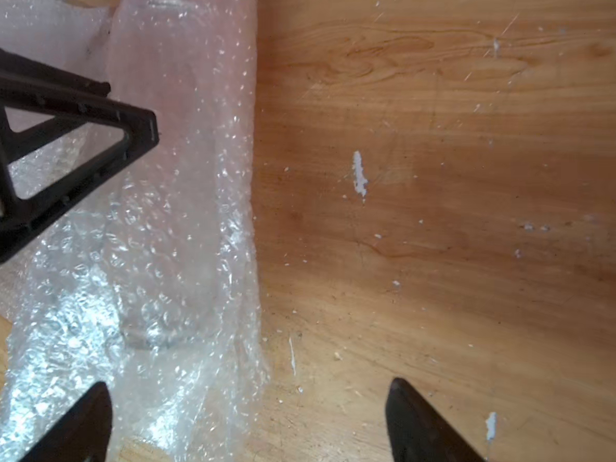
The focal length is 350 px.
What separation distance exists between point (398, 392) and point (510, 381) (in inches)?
5.16

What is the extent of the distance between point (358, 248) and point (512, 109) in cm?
11.4

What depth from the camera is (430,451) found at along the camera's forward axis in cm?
8.3

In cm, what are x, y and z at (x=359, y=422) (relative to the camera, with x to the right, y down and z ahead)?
(2.7, 10.0, 21.4)

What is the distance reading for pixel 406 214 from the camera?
223 millimetres

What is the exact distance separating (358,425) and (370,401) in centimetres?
1.4

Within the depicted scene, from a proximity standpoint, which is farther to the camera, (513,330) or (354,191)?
(354,191)

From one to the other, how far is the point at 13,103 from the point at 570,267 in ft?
0.87

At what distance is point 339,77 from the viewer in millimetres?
247

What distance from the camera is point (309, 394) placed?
22.4 cm

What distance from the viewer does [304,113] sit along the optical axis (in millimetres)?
250

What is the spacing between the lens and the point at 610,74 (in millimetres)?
206

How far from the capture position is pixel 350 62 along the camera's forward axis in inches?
9.71

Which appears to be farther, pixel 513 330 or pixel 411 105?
pixel 411 105

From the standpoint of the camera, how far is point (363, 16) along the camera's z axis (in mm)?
249

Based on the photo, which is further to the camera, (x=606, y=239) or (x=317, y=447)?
(x=317, y=447)

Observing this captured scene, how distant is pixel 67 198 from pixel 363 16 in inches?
8.80

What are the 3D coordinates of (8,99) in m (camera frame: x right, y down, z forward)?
(-0.117, -0.048, 0.116)

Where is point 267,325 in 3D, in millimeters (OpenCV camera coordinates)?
(-29, 57, 236)

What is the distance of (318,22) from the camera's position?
25.8cm

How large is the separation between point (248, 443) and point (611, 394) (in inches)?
7.37
